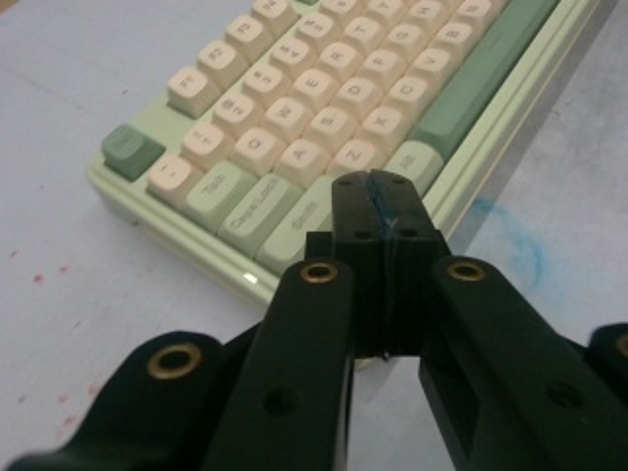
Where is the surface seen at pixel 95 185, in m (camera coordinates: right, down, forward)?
(-0.090, -0.021, 0.182)

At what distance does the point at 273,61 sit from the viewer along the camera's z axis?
0.188 metres

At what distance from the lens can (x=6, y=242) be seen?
21.6 centimetres

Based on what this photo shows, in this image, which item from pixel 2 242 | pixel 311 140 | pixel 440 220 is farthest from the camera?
pixel 2 242

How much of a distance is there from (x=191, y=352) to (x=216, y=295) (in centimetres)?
11.3

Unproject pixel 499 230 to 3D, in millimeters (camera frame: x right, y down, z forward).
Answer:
(72, -2, 161)

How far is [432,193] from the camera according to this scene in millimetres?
150

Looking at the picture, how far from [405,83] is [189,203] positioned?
9.7 centimetres

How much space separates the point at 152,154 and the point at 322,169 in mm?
72

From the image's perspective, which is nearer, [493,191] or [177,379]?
[177,379]

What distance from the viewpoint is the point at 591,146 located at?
0.555 feet

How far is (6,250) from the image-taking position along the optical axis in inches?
8.39

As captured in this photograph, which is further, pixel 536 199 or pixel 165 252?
pixel 165 252

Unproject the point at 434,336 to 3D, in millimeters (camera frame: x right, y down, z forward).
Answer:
(23, 19, 80)

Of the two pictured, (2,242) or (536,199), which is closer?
(536,199)

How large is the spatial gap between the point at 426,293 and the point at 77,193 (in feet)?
0.667

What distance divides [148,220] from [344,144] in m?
0.081

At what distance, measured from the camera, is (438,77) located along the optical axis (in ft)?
0.554

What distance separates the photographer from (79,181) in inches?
8.95

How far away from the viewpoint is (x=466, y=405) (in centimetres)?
7.1

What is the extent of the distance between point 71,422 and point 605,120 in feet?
0.805

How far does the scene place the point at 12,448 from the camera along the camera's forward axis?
0.162 metres

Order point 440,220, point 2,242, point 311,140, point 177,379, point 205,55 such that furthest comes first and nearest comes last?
point 2,242
point 205,55
point 311,140
point 440,220
point 177,379
